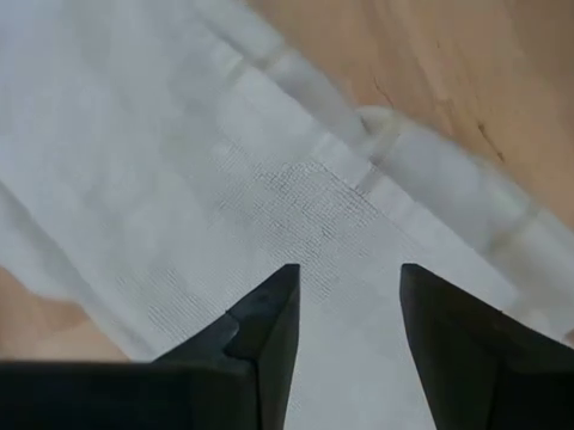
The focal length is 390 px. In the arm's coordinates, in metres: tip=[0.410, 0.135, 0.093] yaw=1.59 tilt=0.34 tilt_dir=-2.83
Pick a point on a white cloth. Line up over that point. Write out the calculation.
White cloth: at (165, 165)
Going straight down, the gripper lands at: (356, 243)
Error right in the picture: about -0.102 m
Error up in the picture: about 0.041 m
Picture right, in the arm's axes = (cos(yaw), sin(yaw)) = (cos(1.59), sin(1.59)) = (-0.019, 1.000)
Picture up, in the arm's axes = (-sin(yaw), cos(yaw)) = (-1.000, -0.019)
Move = error right * picture right + error up * picture up = -0.102 * (-0.019, 1.000) + 0.041 * (-1.000, -0.019) = (-0.039, -0.103) m
New position = tip + move = (0.410, 0.135) + (-0.039, -0.103) = (0.371, 0.032) m
Distance to move = sqrt((-0.039)^2 + (-0.103)^2) = 0.110 m
Lined up before the move (within 0.02 m)? 0.110 >= 0.02, so no
